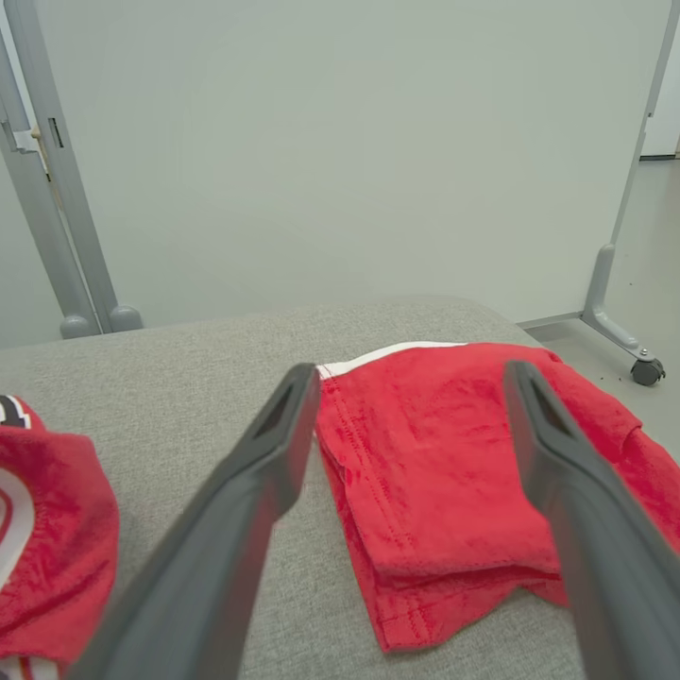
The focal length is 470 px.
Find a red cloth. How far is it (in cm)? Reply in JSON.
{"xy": [447, 532], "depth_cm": 19.2}
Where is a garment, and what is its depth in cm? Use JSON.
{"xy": [6, 513], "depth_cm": 16.2}
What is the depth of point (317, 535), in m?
0.220
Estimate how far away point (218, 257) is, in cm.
67.4
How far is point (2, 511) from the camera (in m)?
0.161
